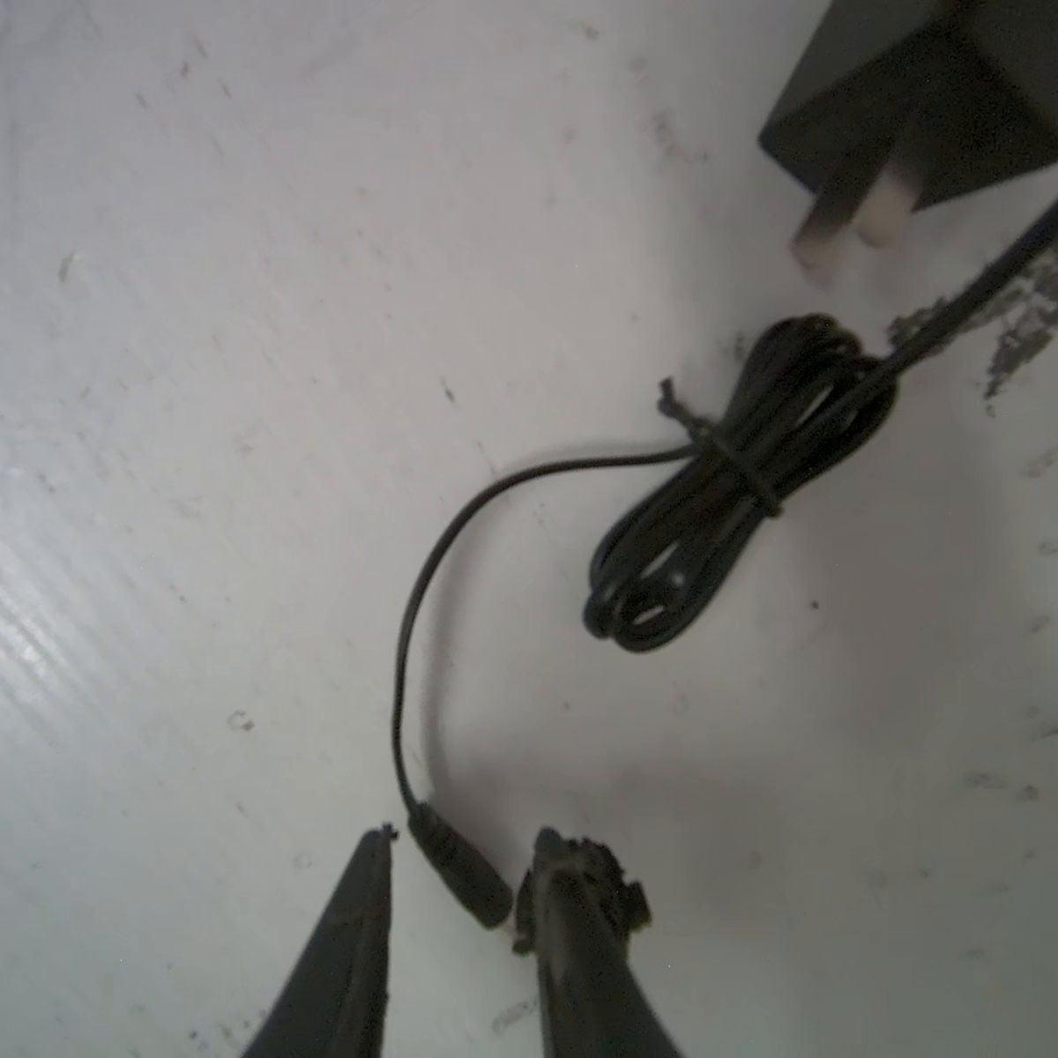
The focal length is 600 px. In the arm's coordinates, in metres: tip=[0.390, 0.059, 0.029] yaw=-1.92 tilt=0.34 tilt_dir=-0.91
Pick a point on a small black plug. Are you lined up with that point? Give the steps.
Small black plug: pixel (474, 879)
Going straight down, the gripper lands at: (438, 789)
Gap right in the image ~ 0.006 m
Gap up in the image ~ -0.016 m
Image right, in the arm's axes = (cos(yaw), sin(yaw)) = (cos(-1.92), sin(-1.92)) = (-0.342, -0.940)
Image up, in the arm's axes = (-sin(yaw), cos(yaw)) = (0.940, -0.342)
Move = gap right * image right + gap up * image up = 0.006 * (-0.342, -0.940) + (-0.016) * (0.940, -0.342) = (-0.017, 0.000) m
Target = tip + move = (0.390, 0.059) + (-0.017, 0.000) = (0.373, 0.059) m
Length of the move = sqrt((-0.017)**2 + 0.000**2) = 0.017 m
Lined up (within 0.02 m)? 0.017 < 0.02, so yes
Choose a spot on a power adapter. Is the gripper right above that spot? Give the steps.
Power adapter: pixel (938, 97)
Going straight down, the gripper lands at: (438, 789)
Gap right in the image ~ 0.061 m
Gap up in the image ~ 0.103 m
Image right, in the arm's axes = (cos(yaw), sin(yaw)) = (cos(-1.92), sin(-1.92)) = (-0.342, -0.940)
Image up, in the arm's axes = (-sin(yaw), cos(yaw)) = (0.940, -0.342)
Move = gap right * image right + gap up * image up = 0.061 * (-0.342, -0.940) + 0.103 * (0.940, -0.342) = (0.076, -0.093) m
Target = tip + move = (0.390, 0.059) + (0.076, -0.093) = (0.466, -0.034) m
Length of the move = sqrt(0.076**2 + (-0.093)**2) = 0.120 m
Lined up (within 0.02 m)? 0.120 >= 0.02, so no
